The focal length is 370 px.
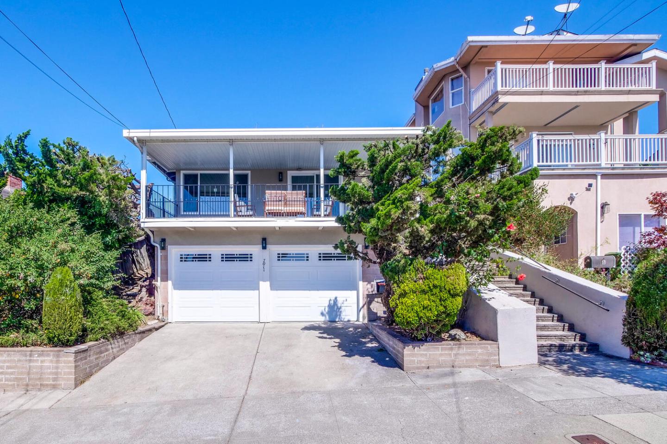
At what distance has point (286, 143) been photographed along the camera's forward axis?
9.90 m

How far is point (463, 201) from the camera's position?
555 cm

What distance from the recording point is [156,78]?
11.4 metres

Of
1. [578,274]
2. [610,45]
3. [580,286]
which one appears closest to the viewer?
[580,286]

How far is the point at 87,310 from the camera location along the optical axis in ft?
22.6

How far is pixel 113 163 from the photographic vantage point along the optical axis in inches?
402

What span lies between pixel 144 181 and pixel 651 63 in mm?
15480

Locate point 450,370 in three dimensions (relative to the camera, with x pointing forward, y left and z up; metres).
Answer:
(5.92, -1.87, -2.38)

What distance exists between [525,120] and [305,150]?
793cm

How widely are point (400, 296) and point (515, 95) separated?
29.1 feet

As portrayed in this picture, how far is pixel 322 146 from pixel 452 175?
4.39m

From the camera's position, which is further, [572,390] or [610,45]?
[610,45]

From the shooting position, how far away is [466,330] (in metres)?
7.07

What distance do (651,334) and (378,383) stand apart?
4.55 metres

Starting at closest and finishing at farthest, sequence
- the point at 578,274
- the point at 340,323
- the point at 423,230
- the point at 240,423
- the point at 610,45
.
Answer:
the point at 240,423, the point at 423,230, the point at 578,274, the point at 340,323, the point at 610,45

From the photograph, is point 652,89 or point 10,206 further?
point 652,89

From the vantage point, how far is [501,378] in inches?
216

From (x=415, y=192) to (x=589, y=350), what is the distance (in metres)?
4.36

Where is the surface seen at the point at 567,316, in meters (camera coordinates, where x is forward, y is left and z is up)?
(7.28, -4.61, -1.87)

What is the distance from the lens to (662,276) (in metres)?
5.92

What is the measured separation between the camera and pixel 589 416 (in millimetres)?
4180

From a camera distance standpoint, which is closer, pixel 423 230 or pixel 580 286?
pixel 423 230

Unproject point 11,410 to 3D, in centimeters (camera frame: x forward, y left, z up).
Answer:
(513, 447, -262)
